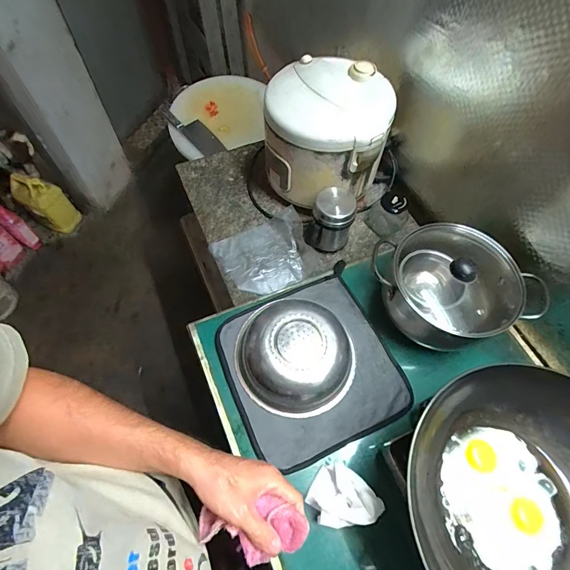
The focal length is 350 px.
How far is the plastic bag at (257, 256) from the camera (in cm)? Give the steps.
Opposite edges: (214, 260), (299, 220)
True size ≈ 20.3 cm
Size in pixels = √((299 - 214)² + (260 - 220)²) = 94 px
Depth = focal length × true size / size in pixels = 350 × 20.3 / 94 = 75.6 cm
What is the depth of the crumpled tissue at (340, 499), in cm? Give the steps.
Opposite edges: (317, 472), (375, 523)
True size ≈ 11.3 cm
Size in pixels = √((375 - 317)² + (523 - 472)²) = 77 px
Depth = focal length × true size / size in pixels = 350 × 11.3 / 77 = 51.4 cm
